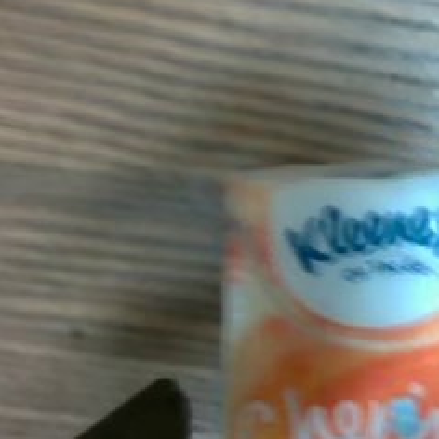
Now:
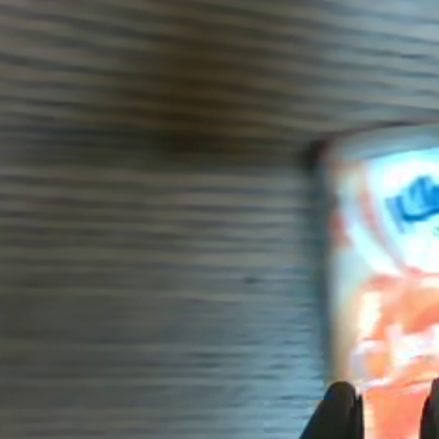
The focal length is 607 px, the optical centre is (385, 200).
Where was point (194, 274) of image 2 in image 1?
[12, 324]
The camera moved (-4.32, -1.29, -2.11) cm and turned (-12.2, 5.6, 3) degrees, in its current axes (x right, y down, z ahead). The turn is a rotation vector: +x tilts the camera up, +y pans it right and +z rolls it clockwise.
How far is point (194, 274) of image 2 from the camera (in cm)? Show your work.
Same point in image 1: (12, 324)
Lens distortion: too large to triangulate
Depth ≈ 13.8 cm
